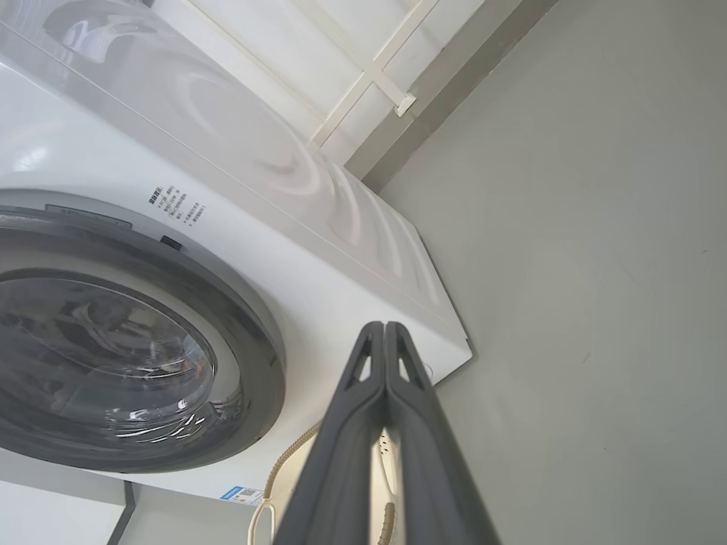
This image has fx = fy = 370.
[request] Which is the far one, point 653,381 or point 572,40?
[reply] Point 572,40.
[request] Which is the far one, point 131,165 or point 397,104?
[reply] Point 397,104.
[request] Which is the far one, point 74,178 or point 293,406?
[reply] Point 293,406.
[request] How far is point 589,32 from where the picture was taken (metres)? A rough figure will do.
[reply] 0.74 metres.
